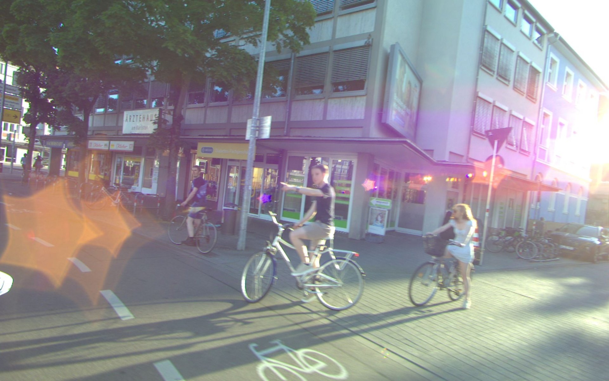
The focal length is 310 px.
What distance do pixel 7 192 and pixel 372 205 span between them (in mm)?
16073

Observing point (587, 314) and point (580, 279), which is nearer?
point (587, 314)

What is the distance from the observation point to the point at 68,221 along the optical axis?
30.7 feet

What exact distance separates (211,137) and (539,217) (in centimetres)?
2096

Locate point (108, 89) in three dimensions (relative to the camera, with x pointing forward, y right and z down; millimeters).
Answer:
(10470, -6615, -3514)

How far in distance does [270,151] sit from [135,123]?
8.85 meters

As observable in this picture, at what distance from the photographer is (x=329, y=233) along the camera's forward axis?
419cm

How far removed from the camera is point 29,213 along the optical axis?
975 centimetres

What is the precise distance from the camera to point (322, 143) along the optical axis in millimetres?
10194

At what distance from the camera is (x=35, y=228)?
7.72 m

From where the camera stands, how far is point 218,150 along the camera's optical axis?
13179 mm

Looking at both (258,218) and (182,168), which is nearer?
(258,218)

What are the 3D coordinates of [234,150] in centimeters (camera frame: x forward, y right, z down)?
(1264, -289, -187)

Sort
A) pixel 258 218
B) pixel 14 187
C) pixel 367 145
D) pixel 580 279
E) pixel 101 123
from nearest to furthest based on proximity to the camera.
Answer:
1. pixel 367 145
2. pixel 580 279
3. pixel 258 218
4. pixel 14 187
5. pixel 101 123

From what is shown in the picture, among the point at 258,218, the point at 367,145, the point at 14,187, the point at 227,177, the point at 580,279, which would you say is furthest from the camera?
the point at 14,187

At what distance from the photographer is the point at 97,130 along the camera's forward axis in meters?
22.5

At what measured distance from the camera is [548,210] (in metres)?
21.5

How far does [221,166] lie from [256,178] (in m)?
2.04

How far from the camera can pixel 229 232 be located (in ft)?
24.5

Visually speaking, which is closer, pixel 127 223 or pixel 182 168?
pixel 127 223

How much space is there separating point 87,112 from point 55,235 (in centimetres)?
914

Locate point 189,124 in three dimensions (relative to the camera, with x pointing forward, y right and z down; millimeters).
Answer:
(16854, -6245, -3865)

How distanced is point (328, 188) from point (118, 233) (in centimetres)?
697
